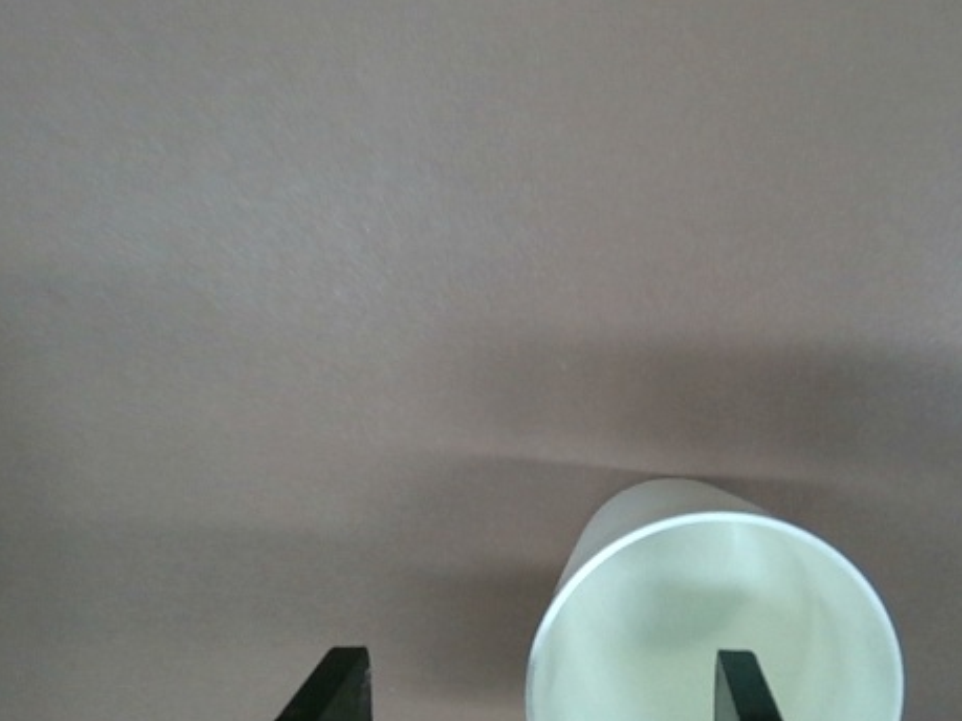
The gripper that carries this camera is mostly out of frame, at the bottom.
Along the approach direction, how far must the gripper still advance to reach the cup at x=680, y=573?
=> 80 millimeters
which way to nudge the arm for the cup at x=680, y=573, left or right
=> right
